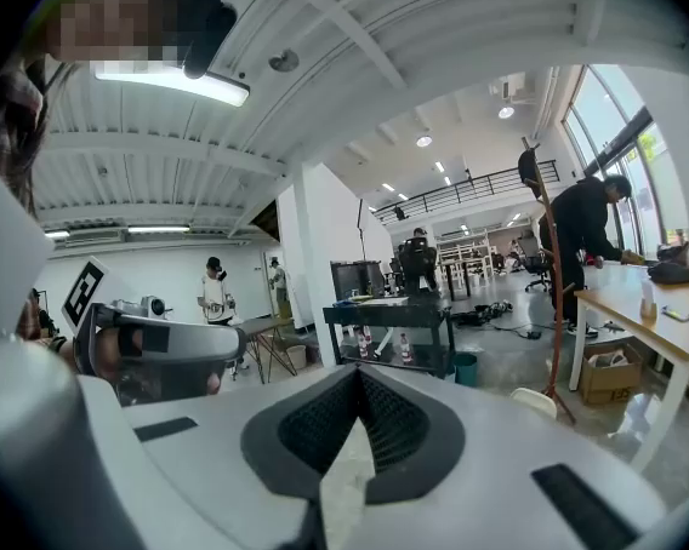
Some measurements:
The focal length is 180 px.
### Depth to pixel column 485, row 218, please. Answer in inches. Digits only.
207.0

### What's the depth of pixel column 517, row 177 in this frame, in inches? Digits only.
162.6

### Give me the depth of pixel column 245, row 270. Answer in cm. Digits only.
489.6

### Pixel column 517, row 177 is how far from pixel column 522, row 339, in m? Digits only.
6.379

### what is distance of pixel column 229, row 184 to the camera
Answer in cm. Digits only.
262.4

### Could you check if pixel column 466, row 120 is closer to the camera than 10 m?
Yes.

